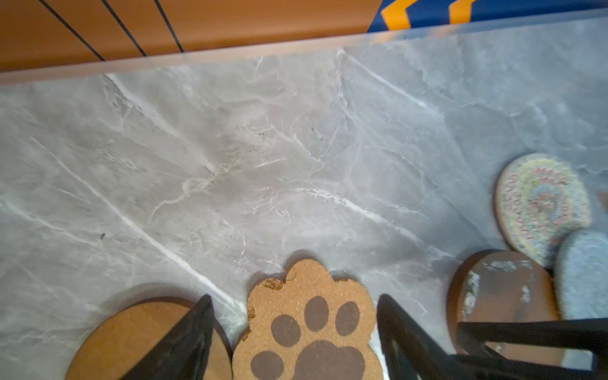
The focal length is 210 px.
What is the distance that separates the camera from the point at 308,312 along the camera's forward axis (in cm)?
16.9

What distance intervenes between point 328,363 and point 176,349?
14.3 cm

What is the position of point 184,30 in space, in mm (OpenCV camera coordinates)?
(-103, -133, 196)

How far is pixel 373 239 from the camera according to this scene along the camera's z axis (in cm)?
18.9

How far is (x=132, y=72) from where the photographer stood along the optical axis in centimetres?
18.5

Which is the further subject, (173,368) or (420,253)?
(420,253)

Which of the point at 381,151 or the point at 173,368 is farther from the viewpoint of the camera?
the point at 381,151

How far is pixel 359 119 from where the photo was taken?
0.205 metres

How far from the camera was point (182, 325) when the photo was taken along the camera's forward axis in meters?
0.075

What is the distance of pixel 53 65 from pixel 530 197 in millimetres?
467

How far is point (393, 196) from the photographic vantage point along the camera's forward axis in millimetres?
197

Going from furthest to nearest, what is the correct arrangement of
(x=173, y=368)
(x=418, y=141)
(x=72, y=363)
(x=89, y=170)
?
(x=418, y=141) > (x=89, y=170) > (x=72, y=363) > (x=173, y=368)

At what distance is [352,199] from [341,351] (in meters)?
0.114

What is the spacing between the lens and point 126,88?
0.182 metres

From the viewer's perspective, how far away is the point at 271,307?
16.6 centimetres

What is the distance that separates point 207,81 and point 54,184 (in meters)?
0.141

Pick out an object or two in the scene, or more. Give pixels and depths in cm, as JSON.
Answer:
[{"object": "paw-print coaster", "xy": [306, 328], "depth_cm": 16.7}, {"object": "cream patterned woven round", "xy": [542, 203], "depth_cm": 21.0}]

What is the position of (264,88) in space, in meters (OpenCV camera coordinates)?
(-0.029, -0.085, 0.198)
